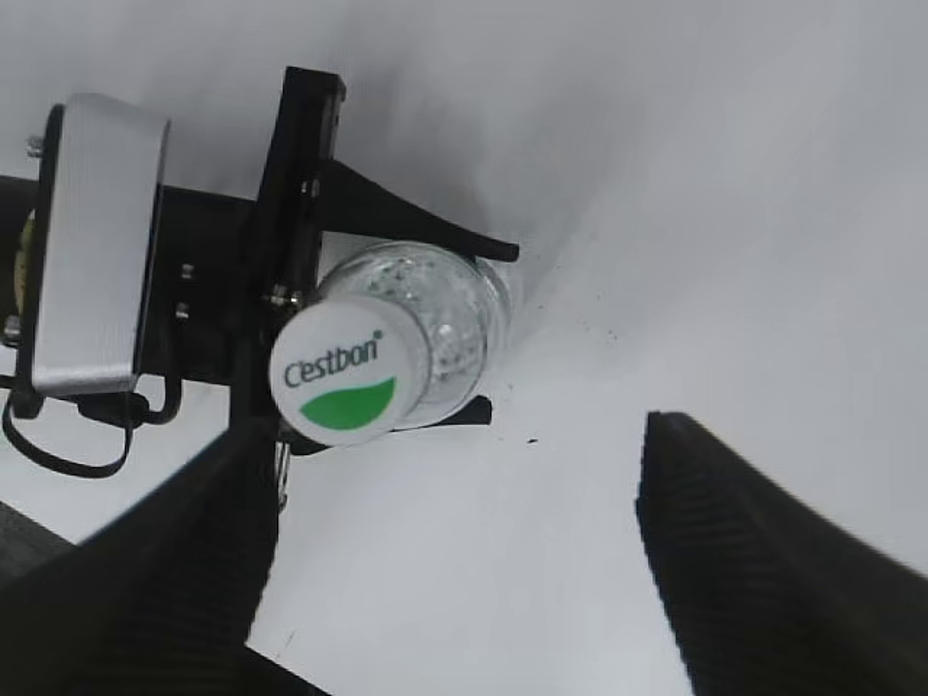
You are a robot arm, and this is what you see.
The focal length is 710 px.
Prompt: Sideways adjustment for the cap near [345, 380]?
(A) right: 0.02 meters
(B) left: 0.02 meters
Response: B

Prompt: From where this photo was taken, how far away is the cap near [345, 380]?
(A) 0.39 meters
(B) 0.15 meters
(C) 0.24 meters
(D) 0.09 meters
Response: B

